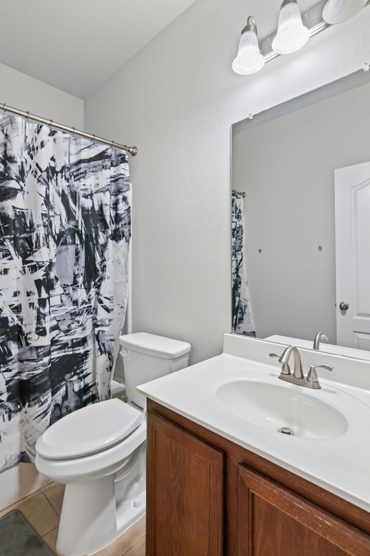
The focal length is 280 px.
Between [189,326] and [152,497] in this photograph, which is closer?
[152,497]

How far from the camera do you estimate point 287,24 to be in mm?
1025

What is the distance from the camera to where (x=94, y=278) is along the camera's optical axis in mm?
1742

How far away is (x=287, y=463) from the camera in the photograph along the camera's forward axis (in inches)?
23.7

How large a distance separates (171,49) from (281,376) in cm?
179

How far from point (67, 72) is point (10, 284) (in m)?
1.58

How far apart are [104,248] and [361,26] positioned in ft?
5.00

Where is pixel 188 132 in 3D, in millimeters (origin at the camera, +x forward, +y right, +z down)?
(1510, 20, -777)

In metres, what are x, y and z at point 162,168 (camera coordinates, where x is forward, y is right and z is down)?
(1.67, -0.13, -0.65)

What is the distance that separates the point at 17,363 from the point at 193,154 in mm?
1432

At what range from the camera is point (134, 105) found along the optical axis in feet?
6.07

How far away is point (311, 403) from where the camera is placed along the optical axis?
2.98 feet

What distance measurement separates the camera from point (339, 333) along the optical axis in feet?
3.43

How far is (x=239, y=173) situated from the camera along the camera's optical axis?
1.32 metres

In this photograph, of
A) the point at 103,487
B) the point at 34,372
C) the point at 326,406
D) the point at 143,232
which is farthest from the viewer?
the point at 143,232

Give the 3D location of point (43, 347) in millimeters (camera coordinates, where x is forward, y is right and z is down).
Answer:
(1491, -747, 367)

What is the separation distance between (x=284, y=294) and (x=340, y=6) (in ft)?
3.35

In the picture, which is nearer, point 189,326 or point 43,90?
point 189,326

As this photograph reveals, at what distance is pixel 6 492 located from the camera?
1.43 m

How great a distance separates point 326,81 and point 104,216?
4.27ft

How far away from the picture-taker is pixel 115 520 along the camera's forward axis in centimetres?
127

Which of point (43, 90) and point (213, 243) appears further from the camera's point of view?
point (43, 90)

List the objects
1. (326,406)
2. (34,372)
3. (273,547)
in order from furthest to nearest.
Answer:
1. (34,372)
2. (326,406)
3. (273,547)
